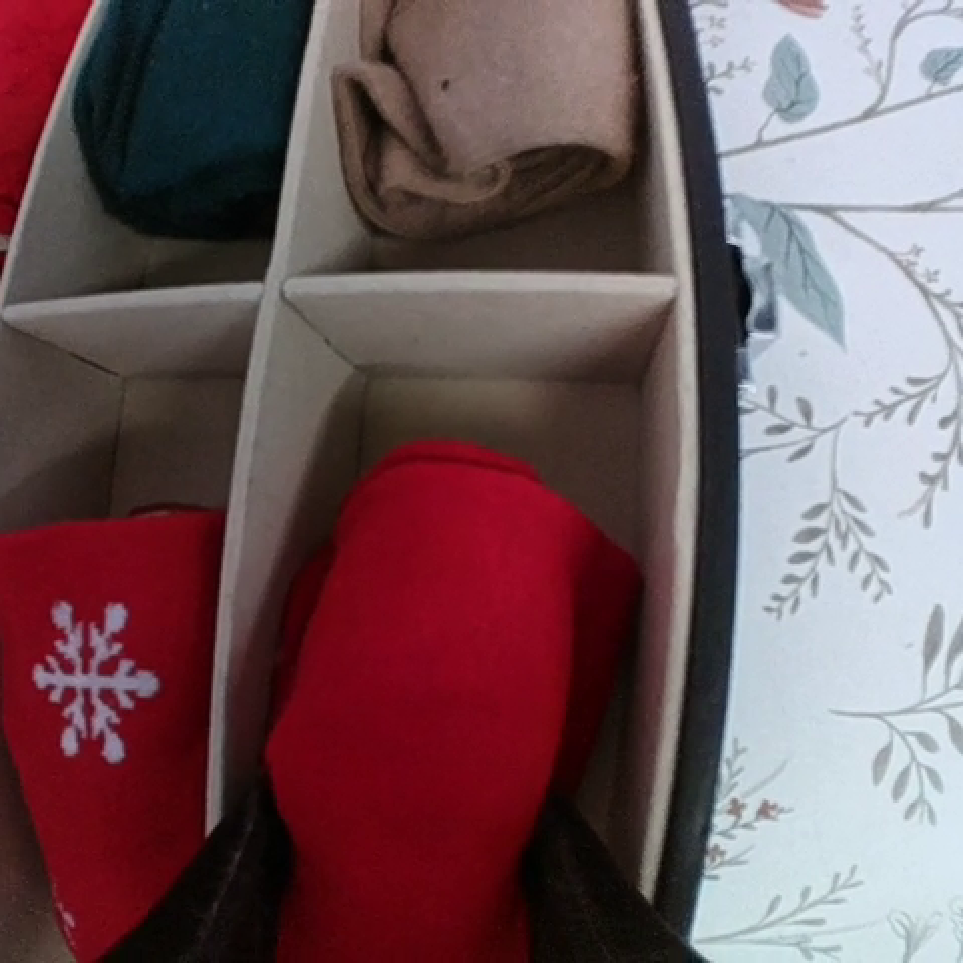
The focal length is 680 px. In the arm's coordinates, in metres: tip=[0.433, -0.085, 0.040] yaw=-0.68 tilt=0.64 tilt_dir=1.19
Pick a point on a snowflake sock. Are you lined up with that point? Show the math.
Snowflake sock: at (95, 685)
Going straight down, the gripper lands at: (401, 818)
Gap right in the picture ≈ -0.045 m
Gap up in the picture ≈ 0.019 m
Picture right, in the arm's axes = (cos(yaw), sin(yaw)) = (cos(-0.68), sin(-0.68)) = (0.778, -0.629)
Picture up, in the arm's axes = (-sin(yaw), cos(yaw)) = (0.629, 0.778)
Move = gap right × picture right + gap up × picture up = -0.045 × (0.778, -0.629) + 0.019 × (0.629, 0.778) = (-0.023, 0.043) m
New position = tip + move = (0.433, -0.085) + (-0.023, 0.043) = (0.410, -0.042) m
Distance to move = √((-0.023)² + 0.043²) = 0.049 m
Lined up (within 0.02 m)? 0.049 ≥ 0.02, so no
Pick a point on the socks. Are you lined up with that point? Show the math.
Socks: at (446, 685)
Going straight down, the gripper lands at: (401, 818)
Gap right in the picture ≈ 0.010 m
Gap up in the picture ≈ 0.023 m
Picture right, in the arm's axes = (cos(yaw), sin(yaw)) = (cos(-0.68), sin(-0.68)) = (0.778, -0.629)
Picture up, in the arm's axes = (-sin(yaw), cos(yaw)) = (0.629, 0.778)
Move = gap right × picture right + gap up × picture up = 0.010 × (0.778, -0.629) + 0.023 × (0.629, 0.778) = (0.022, 0.012) m
New position = tip + move = (0.433, -0.085) + (0.022, 0.012) = (0.455, -0.073) m
Distance to move = √(0.022² + 0.012²) = 0.025 m
Lined up (within 0.02 m)? 0.025 ≥ 0.02, so no
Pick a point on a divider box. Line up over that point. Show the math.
Divider box: at (691, 522)
Going straight down, the gripper lands at: (401, 818)
Gap right in the picture ≈ 0.040 m
Gap up in the picture ≈ 0.043 m
Picture right, in the arm's axes = (cos(yaw), sin(yaw)) = (cos(-0.68), sin(-0.68)) = (0.778, -0.629)
Picture up, in the arm's axes = (-sin(yaw), cos(yaw)) = (0.629, 0.778)
Move = gap right × picture right + gap up × picture up = 0.040 × (0.778, -0.629) + 0.043 × (0.629, 0.778) = (0.058, 0.008) m
New position = tip + move = (0.433, -0.085) + (0.058, 0.008) = (0.491, -0.077) m
Distance to move = √(0.058² + 0.008²) = 0.059 m
Lined up to begin with (within 0.02 m)? 0.059 ≥ 0.02, so no
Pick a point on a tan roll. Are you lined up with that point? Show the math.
Tan roll: at (486, 103)
Going straight down, the gripper lands at: (401, 818)
Gap right in the picture ≈ 0.017 m
Gap up in the picture ≈ 0.111 m
Picture right, in the arm's axes = (cos(yaw), sin(yaw)) = (cos(-0.68), sin(-0.68)) = (0.778, -0.629)
Picture up, in the arm's axes = (-sin(yaw), cos(yaw)) = (0.629, 0.778)
Move = gap right × picture right + gap up × picture up = 0.017 × (0.778, -0.629) + 0.111 × (0.629, 0.778) = (0.083, 0.076) m
New position = tip + move = (0.433, -0.085) + (0.083, 0.076) = (0.516, -0.009) m
Distance to move = √(0.083² + 0.076²) = 0.113 m
Lined up (within 0.02 m)? 0.113 ≥ 0.02, so no
